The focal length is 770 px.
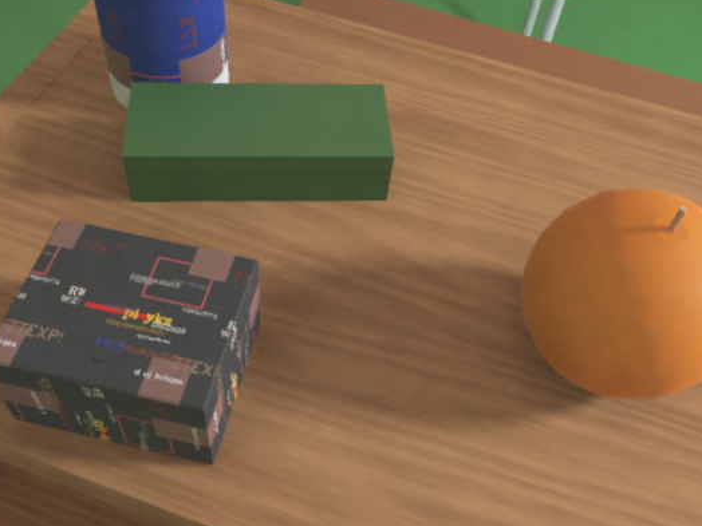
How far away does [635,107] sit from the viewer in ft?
1.361

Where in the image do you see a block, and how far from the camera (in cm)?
(257, 142), 33.6 cm

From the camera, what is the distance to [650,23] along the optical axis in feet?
7.763

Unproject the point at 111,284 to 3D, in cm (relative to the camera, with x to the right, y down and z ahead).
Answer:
(-8.3, 0.7, 26.5)

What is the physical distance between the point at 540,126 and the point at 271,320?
18.1 cm

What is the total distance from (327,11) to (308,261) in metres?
0.741

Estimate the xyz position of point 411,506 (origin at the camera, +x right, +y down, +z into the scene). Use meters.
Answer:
(0.021, 0.086, 0.268)

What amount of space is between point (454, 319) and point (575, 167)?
114mm

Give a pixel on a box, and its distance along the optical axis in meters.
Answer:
(129, 340), 0.251 meters

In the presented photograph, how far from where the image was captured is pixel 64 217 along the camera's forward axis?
1.108 ft

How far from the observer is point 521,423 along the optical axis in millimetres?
293

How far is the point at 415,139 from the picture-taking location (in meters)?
0.386

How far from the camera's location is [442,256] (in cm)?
34.1

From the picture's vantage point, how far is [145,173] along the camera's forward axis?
0.333m

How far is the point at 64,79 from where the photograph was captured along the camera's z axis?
15.50 inches
